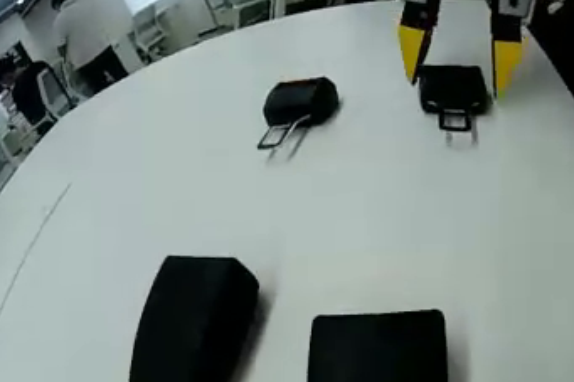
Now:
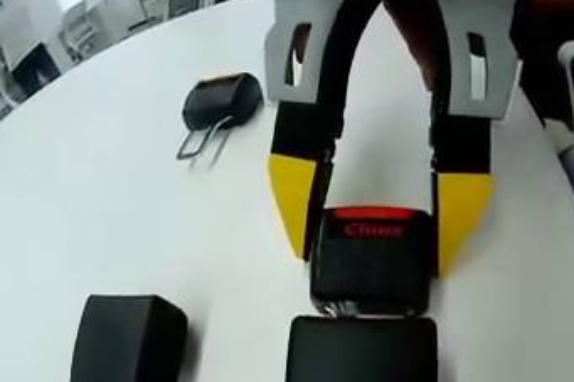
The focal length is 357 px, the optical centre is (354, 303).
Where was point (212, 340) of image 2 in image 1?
[281, 308]
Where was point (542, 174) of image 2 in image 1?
out of view
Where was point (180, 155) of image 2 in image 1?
[261, 145]
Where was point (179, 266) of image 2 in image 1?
[254, 242]
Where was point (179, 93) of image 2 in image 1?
[258, 93]
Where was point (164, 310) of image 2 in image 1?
[239, 272]
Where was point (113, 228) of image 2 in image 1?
[191, 206]
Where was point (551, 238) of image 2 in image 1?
out of view
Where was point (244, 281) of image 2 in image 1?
[316, 258]
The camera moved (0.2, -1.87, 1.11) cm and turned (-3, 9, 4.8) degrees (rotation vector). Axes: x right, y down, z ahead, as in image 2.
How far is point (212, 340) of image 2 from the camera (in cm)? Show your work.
Same point in image 1: (281, 308)
Lens distortion: too large to triangulate
Depth by eye ≈ 14.7 cm
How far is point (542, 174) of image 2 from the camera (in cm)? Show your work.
Same point in image 1: out of view, so can't triangulate
Depth by eye ≈ 17.1 cm
